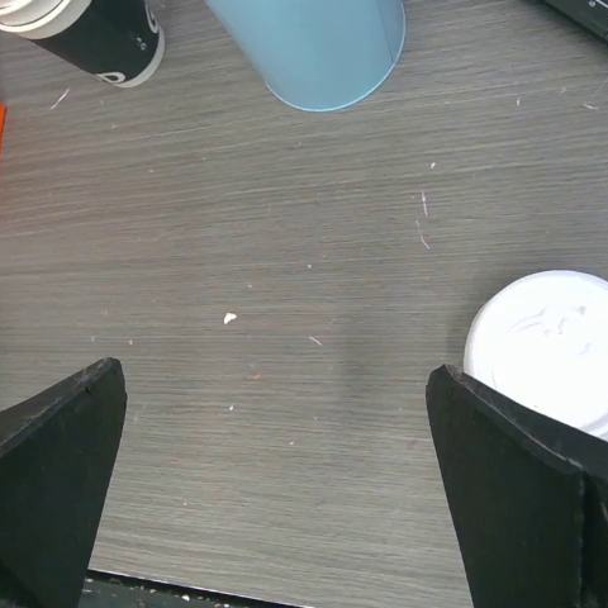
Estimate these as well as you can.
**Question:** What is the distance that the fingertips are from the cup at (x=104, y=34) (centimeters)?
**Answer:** approx. 31.5 cm

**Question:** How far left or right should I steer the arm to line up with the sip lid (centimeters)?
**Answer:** 14.7 cm to the right

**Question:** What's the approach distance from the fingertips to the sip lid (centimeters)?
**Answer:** approx. 8.4 cm

